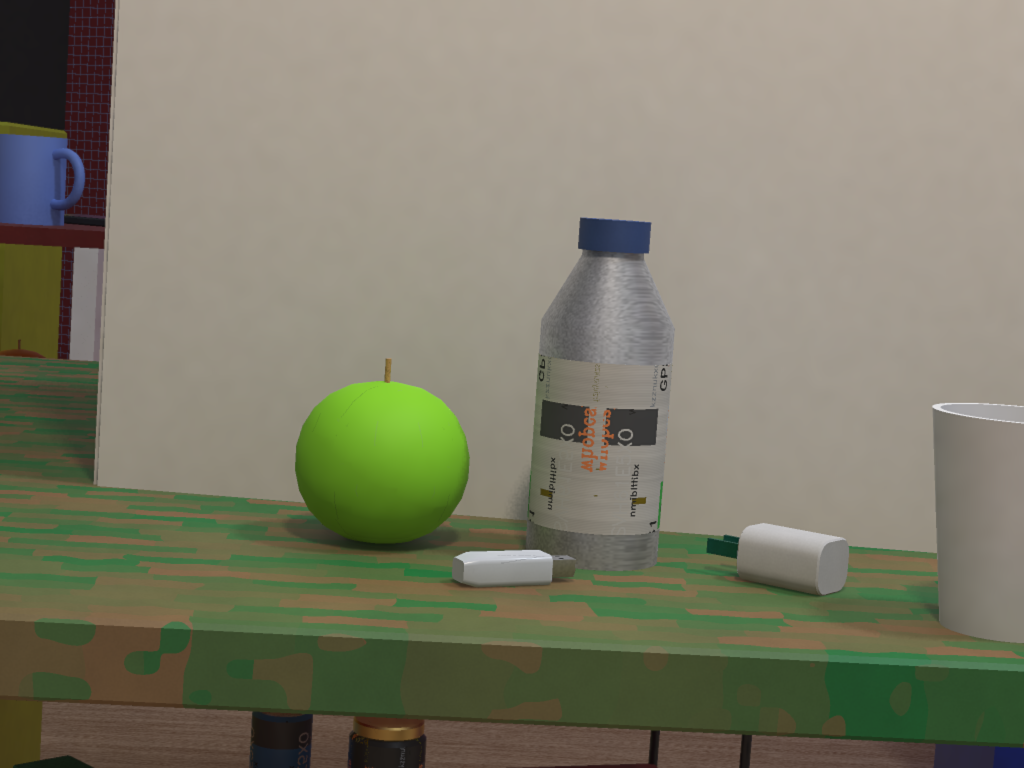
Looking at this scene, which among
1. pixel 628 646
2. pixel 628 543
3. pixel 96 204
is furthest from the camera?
pixel 96 204

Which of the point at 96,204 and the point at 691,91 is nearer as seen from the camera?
the point at 691,91

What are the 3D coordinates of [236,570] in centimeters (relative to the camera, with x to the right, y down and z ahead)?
(-10.7, 7.2, 73.2)

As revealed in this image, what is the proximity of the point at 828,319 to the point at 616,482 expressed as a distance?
0.503ft

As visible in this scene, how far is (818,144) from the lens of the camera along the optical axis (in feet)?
2.82

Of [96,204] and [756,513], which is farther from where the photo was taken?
[96,204]

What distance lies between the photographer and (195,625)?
644 mm

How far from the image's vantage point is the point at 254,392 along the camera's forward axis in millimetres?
890

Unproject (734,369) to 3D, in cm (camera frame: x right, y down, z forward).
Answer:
(10.3, -0.7, 87.3)

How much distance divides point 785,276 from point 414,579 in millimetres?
243

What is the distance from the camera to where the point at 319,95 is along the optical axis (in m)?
0.87

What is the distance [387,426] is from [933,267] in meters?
0.27

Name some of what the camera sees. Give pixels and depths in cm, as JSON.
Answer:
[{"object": "plug", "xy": [787, 558], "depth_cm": 76.1}]

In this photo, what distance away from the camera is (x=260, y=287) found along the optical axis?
0.89 m

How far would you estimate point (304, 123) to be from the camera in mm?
876

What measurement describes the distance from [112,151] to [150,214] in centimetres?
3.5

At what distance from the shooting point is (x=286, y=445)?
2.926ft

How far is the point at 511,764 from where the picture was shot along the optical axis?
9.827ft
